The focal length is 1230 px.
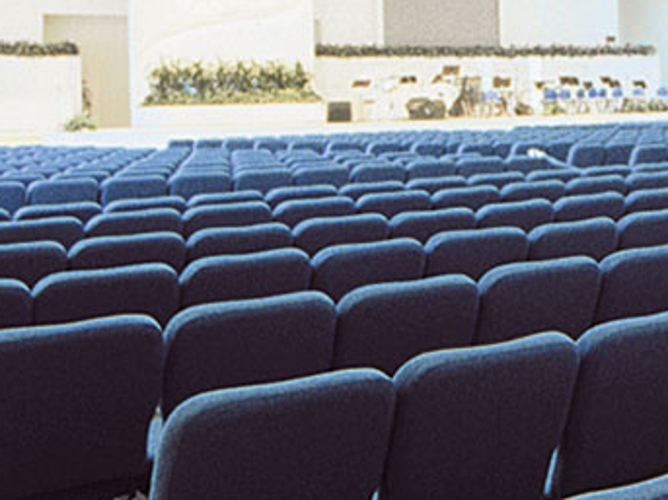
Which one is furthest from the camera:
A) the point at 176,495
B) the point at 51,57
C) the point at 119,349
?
the point at 51,57

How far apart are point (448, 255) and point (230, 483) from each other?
2.35 metres

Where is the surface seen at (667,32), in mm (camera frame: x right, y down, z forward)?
(8642, -5681, 31323)

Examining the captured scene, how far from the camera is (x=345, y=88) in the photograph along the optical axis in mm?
26909

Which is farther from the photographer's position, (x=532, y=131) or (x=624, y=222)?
(x=532, y=131)

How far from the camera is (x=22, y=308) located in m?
3.69

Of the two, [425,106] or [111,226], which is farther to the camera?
[425,106]

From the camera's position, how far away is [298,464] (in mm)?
2322

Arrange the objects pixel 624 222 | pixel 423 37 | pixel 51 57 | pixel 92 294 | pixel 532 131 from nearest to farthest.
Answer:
pixel 92 294 → pixel 624 222 → pixel 532 131 → pixel 51 57 → pixel 423 37

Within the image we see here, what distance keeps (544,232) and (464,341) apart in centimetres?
142

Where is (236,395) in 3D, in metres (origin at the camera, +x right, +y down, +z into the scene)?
(-0.17, 0.26, 2.23)

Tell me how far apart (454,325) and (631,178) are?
425cm

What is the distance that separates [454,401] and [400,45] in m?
25.9

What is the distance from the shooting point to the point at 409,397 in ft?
7.94

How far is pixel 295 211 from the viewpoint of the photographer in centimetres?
602

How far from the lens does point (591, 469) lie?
2792 mm

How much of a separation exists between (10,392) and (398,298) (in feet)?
3.49

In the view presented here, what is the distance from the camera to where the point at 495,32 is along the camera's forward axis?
96.1 ft

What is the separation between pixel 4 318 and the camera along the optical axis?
3667mm

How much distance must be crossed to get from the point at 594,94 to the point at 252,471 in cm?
2674

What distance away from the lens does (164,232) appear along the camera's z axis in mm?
5388

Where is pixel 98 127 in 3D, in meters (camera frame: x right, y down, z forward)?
(-4.86, -2.55, 26.26)

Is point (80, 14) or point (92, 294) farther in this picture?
point (80, 14)
